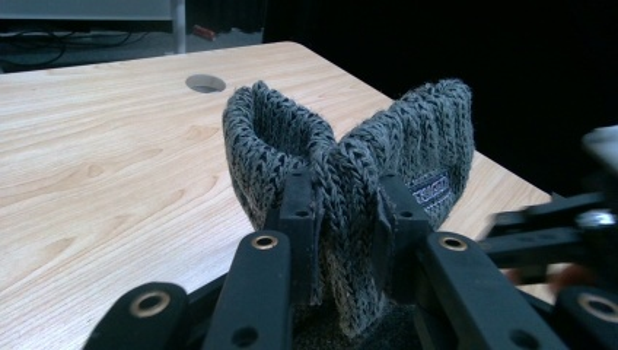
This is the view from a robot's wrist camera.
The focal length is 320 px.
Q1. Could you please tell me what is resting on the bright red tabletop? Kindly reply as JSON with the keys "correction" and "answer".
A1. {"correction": "The tabletop is not bright red; it is a light wood colour.", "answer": "A grey knitted item is at the table, held by the gripper."}

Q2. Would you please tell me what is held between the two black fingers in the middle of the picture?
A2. It is a grey knitted fabric item with a small label on it.

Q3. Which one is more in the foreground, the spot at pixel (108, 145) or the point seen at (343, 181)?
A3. Of the spot at pixel (108, 145) and the point seen at (343, 181), nearest the camera position is the point seen at (343, 181).

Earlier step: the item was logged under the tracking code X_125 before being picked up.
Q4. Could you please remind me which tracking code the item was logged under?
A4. The item was logged under the tracking code X_125.

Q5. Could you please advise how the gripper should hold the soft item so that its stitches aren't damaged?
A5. Grip gently and avoid snagging the yarn.

